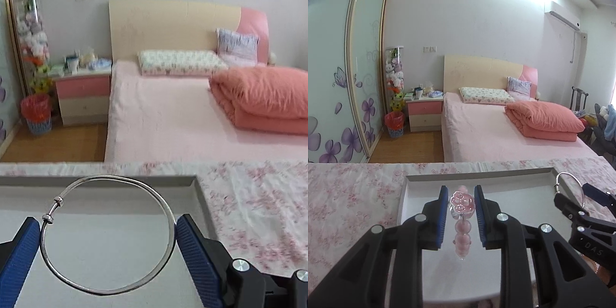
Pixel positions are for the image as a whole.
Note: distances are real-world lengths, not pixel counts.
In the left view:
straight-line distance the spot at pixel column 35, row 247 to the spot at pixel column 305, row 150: 115 cm
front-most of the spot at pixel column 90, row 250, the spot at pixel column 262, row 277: the spot at pixel column 262, row 277
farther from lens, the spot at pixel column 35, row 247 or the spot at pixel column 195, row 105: the spot at pixel column 195, row 105
